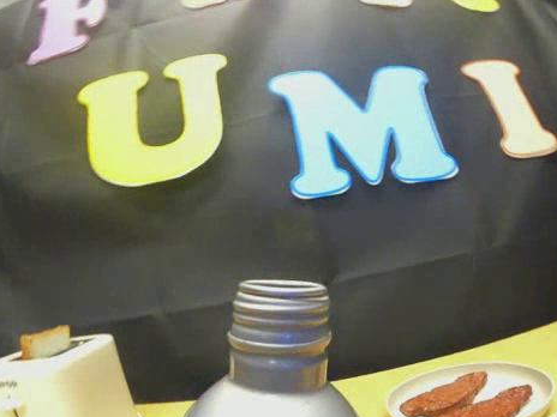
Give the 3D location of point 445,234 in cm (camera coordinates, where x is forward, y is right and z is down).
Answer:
(66.7, 30.2, 4.4)

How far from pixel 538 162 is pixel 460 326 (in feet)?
1.475

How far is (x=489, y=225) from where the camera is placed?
2.223 ft

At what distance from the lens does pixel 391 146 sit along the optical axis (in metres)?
0.706

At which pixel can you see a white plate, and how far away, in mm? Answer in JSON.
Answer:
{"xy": [471, 403], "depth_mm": 329}

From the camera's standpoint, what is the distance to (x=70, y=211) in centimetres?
65.6

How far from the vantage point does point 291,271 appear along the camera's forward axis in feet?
2.097

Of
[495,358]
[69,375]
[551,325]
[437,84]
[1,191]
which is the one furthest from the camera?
[437,84]

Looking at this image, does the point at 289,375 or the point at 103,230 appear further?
the point at 103,230

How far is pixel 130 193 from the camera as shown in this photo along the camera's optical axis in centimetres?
66.7

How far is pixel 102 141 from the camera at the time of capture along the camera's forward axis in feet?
2.261

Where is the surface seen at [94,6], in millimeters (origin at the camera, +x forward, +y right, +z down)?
(814, -461, -632)

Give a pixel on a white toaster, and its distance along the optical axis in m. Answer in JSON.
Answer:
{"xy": [57, 414], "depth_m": 0.267}

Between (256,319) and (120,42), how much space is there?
0.891 m

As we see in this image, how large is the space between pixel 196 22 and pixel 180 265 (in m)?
0.616

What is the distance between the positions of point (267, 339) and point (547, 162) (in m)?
0.886

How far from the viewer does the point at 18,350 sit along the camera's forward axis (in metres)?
0.589

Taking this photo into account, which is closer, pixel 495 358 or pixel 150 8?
pixel 495 358

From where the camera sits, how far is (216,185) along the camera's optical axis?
0.674 meters
